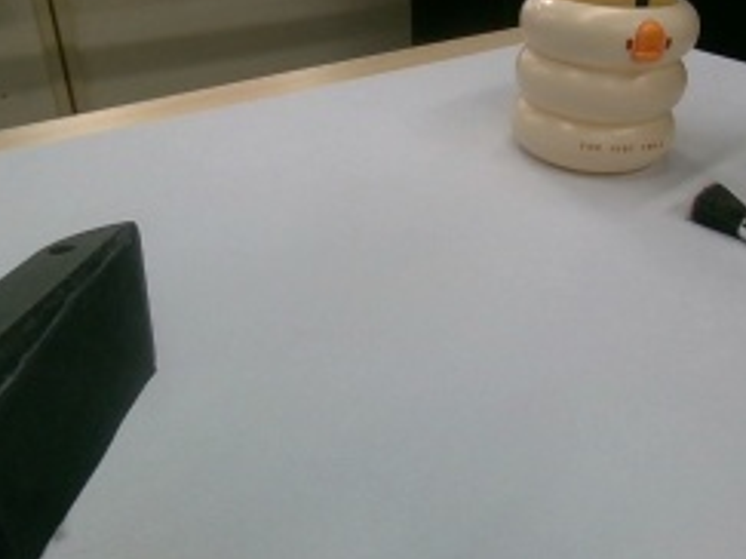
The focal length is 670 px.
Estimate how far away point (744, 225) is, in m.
0.34
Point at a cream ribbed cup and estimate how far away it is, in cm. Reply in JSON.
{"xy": [597, 66], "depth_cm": 36.9}
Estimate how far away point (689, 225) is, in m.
0.35
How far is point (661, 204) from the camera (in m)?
0.37
